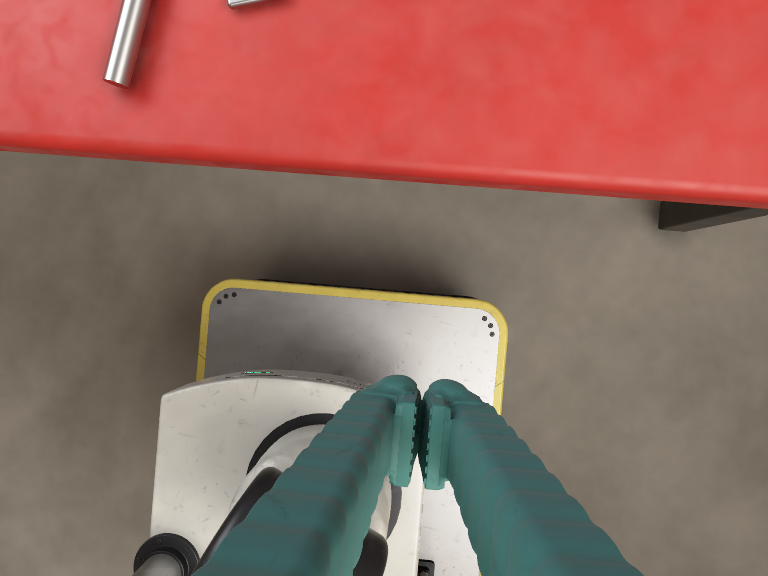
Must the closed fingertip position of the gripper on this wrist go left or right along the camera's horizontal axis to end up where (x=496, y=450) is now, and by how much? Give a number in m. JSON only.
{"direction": "right", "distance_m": 0.021}

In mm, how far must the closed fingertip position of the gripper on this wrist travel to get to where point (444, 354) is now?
690

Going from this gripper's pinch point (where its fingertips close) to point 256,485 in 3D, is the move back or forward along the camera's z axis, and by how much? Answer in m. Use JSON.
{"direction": "forward", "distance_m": 0.240}

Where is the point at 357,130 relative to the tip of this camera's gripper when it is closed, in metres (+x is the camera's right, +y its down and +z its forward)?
(-0.039, -0.197, 0.184)

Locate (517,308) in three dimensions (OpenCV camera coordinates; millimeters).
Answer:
(281, 43, 1250)

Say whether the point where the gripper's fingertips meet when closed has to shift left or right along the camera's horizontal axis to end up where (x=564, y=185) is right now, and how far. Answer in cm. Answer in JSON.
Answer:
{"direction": "right", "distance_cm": 12.7}

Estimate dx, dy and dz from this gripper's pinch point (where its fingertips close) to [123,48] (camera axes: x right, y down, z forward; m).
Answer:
(-0.224, -0.259, 0.175)

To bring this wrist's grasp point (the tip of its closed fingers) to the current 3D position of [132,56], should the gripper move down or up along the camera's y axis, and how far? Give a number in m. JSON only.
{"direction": "up", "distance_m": 0.255}

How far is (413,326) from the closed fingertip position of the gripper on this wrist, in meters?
0.69

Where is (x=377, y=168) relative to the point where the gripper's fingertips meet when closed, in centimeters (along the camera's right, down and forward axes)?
(-2.3, -16.7, 18.8)

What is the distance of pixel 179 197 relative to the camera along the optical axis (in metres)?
1.29

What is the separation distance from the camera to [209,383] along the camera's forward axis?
790 mm

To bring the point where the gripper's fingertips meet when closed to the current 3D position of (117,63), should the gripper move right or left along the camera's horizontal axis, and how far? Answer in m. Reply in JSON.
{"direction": "left", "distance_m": 0.228}

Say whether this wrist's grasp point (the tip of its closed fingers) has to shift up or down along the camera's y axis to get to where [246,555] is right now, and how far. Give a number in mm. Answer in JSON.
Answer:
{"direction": "up", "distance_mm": 18}

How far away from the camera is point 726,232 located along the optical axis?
122.7 centimetres

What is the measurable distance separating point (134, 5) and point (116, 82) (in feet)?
0.20

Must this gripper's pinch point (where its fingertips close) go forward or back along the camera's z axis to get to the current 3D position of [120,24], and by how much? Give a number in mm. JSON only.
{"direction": "forward", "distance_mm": 174}

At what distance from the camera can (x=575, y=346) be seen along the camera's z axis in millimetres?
1244
